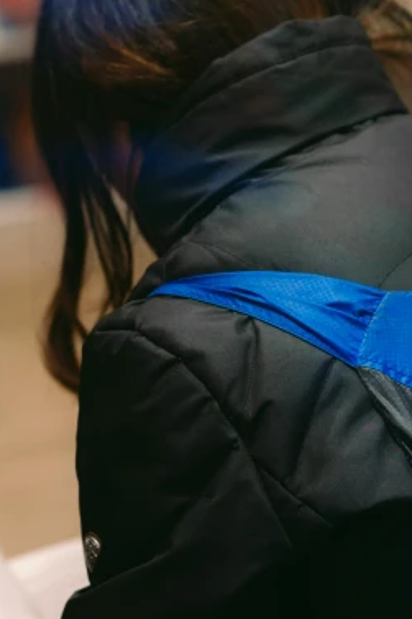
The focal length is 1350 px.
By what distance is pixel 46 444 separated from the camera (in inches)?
120

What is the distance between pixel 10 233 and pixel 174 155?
3151mm

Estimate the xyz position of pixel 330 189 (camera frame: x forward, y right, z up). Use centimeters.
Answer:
(103, 10, 9)

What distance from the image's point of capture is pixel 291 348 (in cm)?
92

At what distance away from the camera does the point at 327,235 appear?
1.00m

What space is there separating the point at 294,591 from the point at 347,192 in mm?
302

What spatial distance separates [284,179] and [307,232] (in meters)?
0.07

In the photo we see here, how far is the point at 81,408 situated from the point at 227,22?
34 centimetres

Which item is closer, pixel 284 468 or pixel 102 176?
pixel 284 468

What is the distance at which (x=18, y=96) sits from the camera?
4.31 m

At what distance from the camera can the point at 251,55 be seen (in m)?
1.05

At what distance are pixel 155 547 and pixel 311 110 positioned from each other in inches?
14.5

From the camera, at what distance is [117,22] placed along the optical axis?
1.10 meters

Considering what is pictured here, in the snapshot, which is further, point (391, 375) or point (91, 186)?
point (91, 186)

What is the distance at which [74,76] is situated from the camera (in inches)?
44.4

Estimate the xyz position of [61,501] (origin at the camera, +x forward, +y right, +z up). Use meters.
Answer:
(2.77, -0.29, -0.39)

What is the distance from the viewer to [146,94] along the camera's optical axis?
1101 mm

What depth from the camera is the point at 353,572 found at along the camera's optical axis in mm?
938

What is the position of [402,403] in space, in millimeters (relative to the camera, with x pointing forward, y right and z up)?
(916, 134, -63)

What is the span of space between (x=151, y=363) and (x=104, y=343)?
0.05 m

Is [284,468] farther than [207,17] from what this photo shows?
No
